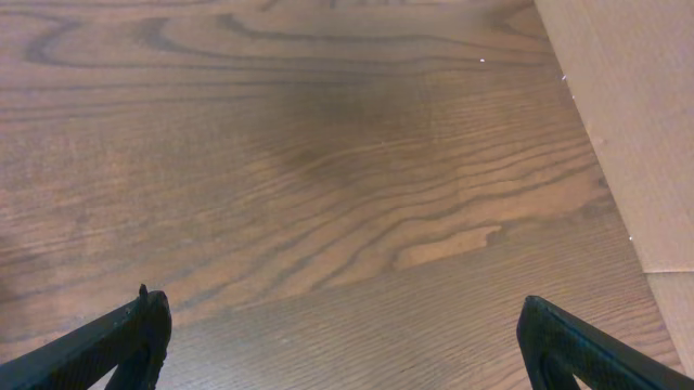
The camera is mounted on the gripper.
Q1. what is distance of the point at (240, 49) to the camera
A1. 34.9 centimetres

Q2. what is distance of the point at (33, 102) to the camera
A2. 29.8 centimetres

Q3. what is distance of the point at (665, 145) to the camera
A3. 34.6 centimetres

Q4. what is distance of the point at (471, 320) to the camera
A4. 32.9 centimetres

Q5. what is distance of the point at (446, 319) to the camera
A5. 32.4 centimetres

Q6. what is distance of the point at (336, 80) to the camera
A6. 36.2 centimetres

